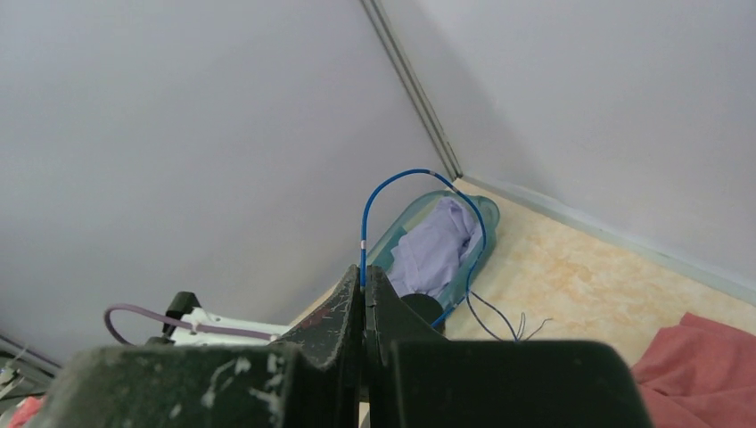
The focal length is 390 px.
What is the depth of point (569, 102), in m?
0.623
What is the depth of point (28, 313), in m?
0.763
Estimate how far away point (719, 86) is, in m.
0.427
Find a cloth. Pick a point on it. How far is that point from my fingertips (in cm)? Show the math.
Where the fingertips would meet: at (367, 270), depth: about 14.9 cm
Cloth: at (431, 250), depth: about 81.1 cm
Ahead = object depth - fingertip depth = 81.1 - 14.9 = 66.2 cm
Right of the fingertips: about 11.7 cm
Down from the fingertips: about 5.0 cm
Distance = sqrt(ahead^2 + right^2 + down^2) = sqrt(66.2^2 + 11.7^2 + 5.0^2) = 67.4 cm
